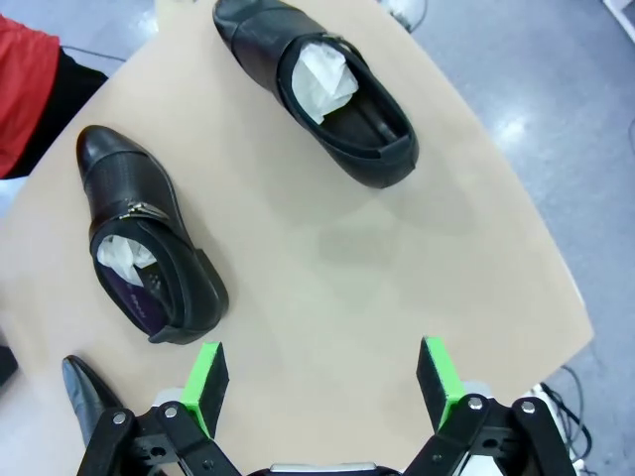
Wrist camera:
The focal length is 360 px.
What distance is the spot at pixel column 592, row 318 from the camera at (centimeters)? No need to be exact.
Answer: ~112 cm
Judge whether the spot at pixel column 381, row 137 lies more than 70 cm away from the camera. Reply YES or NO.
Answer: NO
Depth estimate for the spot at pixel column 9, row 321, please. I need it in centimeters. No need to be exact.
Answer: ~42 cm
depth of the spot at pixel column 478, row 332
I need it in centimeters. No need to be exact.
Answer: ~34 cm
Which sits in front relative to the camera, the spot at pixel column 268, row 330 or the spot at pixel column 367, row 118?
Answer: The spot at pixel column 367, row 118
